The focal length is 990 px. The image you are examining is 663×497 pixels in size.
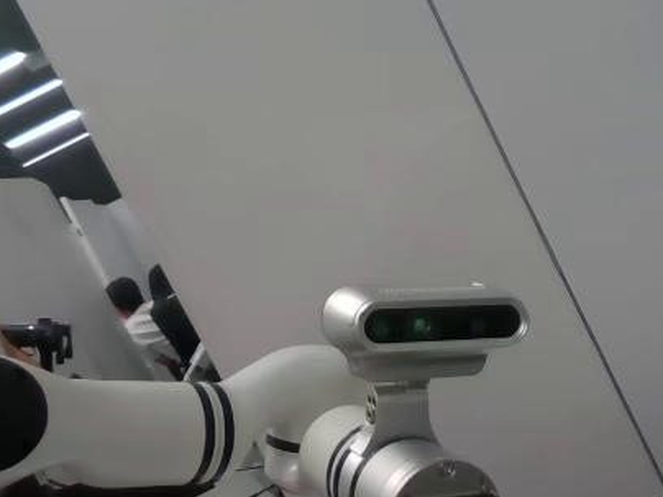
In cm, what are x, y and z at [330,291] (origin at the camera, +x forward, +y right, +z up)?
(95.8, -0.1, -4.1)

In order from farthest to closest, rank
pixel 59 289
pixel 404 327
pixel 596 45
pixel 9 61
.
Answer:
pixel 9 61 → pixel 59 289 → pixel 596 45 → pixel 404 327

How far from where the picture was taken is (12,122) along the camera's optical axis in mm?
4680

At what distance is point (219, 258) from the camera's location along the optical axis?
96.7 centimetres

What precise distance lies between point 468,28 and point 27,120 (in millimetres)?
4095

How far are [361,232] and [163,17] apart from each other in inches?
10.50

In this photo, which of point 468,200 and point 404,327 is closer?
point 404,327

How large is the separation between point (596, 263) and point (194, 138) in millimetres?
392

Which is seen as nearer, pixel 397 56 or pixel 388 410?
pixel 388 410

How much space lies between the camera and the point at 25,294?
3.36 metres

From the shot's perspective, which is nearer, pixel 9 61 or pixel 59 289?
pixel 59 289

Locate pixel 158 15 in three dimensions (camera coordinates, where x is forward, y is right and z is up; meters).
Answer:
(0.931, -0.157, 0.212)

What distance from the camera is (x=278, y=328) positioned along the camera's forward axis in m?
0.97

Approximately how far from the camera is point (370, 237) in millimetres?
939

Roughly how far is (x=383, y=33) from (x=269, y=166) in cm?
16.1

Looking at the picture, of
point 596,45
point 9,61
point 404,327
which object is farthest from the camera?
point 9,61

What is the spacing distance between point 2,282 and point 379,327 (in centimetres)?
300.1

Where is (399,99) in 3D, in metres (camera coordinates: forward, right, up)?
(0.908, 0.062, 0.136)

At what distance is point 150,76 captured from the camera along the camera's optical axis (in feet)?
3.09

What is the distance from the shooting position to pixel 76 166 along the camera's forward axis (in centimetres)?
468.4

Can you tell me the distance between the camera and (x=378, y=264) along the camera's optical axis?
944 mm

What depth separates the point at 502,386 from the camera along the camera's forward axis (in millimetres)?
949

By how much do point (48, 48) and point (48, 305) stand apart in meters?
2.61
